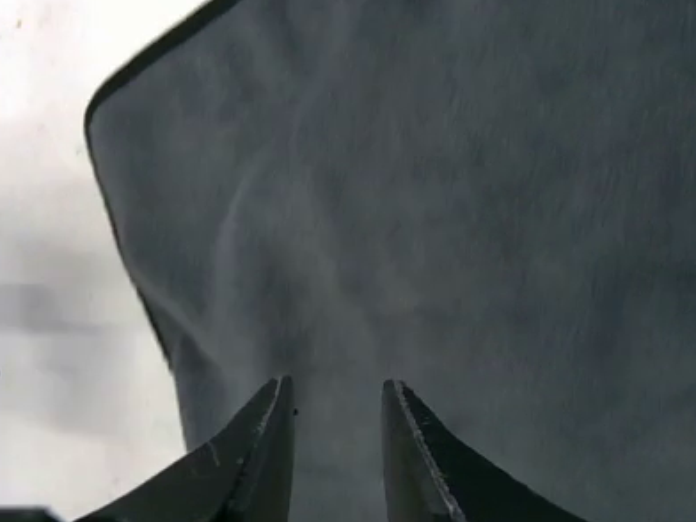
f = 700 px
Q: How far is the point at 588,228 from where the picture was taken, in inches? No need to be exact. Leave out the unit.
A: 9
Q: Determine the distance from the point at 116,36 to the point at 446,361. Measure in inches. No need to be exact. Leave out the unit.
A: 8
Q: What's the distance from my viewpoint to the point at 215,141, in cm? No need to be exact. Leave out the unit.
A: 30
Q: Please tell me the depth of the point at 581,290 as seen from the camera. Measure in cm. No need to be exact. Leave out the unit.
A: 23
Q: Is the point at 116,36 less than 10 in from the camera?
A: no
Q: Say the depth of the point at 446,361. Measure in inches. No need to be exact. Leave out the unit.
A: 10
